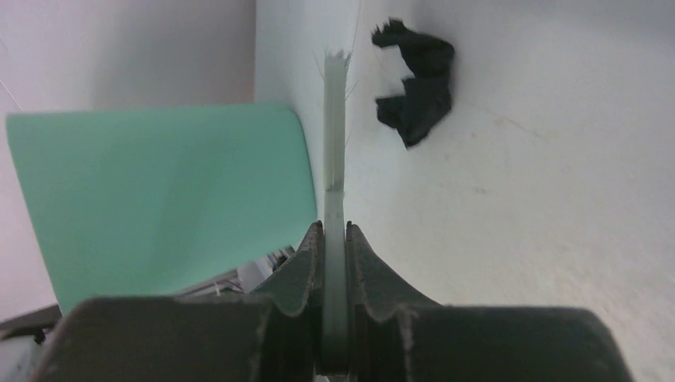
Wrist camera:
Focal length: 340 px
Q: The surface at (646, 169): less than 7.3 centimetres from camera? True or false?
A: False.
Q: Tell me which of the surface at (288, 268) and the surface at (4, 205) is more distant from the lens.
A: The surface at (4, 205).
Q: Which one is more distant from the lens: the surface at (579, 206) or the surface at (445, 239)?
A: The surface at (445, 239).
Q: Looking at this photo, what's the depth of the surface at (69, 159)?
A: About 27.7 centimetres.
Q: camera to the surface at (394, 124) distance pls
A: About 26.8 centimetres.
Q: How far is the surface at (579, 206) away from the surface at (69, 159)?
A: About 36.4 centimetres.
